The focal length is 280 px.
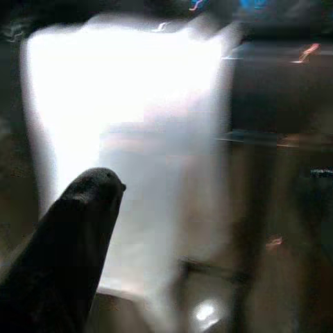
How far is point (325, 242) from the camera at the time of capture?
0.274ft

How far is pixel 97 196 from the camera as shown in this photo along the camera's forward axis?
8.3cm

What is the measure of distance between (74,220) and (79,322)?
0.94 inches

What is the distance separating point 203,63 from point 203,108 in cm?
2.2

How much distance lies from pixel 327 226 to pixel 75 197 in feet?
0.246

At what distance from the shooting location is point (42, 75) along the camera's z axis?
0.175 meters

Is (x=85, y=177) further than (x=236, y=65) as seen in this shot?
No

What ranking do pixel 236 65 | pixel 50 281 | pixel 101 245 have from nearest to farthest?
pixel 50 281 < pixel 101 245 < pixel 236 65

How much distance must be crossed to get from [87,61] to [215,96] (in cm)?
7.4

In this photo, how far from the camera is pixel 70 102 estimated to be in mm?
174

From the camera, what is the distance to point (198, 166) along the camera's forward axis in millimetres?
166

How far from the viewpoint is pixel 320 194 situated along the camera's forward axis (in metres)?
0.086

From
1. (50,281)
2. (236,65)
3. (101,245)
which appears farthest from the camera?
(236,65)

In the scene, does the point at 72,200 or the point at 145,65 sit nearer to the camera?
the point at 72,200

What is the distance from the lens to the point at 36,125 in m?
0.204

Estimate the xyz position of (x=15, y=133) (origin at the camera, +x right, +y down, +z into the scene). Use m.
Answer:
(-0.118, -0.026, 0.226)

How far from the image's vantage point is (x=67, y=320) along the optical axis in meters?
0.063

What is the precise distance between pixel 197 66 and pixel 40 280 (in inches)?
4.31

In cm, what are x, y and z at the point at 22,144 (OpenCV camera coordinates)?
(-11.4, -1.8, 23.0)

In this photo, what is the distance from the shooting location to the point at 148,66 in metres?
0.140

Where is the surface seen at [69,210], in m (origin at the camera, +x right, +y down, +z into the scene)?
(-0.025, 0.011, 0.073)

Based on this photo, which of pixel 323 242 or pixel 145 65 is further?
pixel 145 65

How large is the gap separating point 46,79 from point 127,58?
0.061 meters
